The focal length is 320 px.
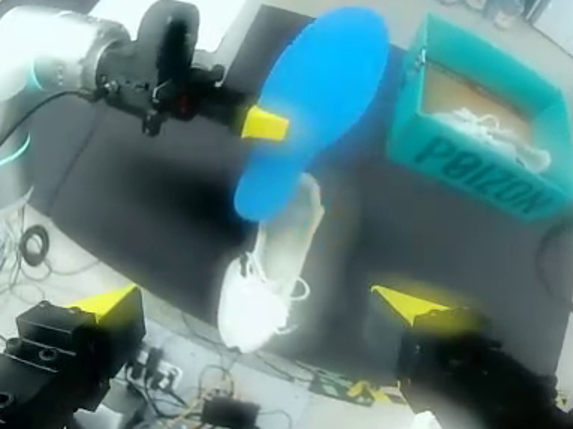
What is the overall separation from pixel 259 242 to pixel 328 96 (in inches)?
9.07

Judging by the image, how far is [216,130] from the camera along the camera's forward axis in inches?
22.63

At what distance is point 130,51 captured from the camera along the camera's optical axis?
0.230 metres

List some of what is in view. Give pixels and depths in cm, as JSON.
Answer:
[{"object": "shoe", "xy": [268, 271], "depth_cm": 44.7}, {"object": "insole", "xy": [307, 105], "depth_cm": 25.9}]

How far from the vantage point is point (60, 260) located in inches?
47.33

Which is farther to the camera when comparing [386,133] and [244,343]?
[386,133]

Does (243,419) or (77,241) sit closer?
(77,241)

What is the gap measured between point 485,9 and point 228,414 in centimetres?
304.1

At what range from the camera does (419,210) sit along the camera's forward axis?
0.561 meters

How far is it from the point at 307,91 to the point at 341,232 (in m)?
0.329

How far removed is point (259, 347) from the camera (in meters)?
0.490

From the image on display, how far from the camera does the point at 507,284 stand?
534 millimetres

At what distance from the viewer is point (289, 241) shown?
46.3 centimetres

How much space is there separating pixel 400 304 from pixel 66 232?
623 millimetres

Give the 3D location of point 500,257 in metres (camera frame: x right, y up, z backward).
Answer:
(0.447, -0.104, -0.547)

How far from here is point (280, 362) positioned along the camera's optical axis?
113.0 cm

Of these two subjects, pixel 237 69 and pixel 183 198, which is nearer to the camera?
pixel 183 198

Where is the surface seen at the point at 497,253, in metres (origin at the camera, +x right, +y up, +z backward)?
(0.439, -0.093, -0.549)
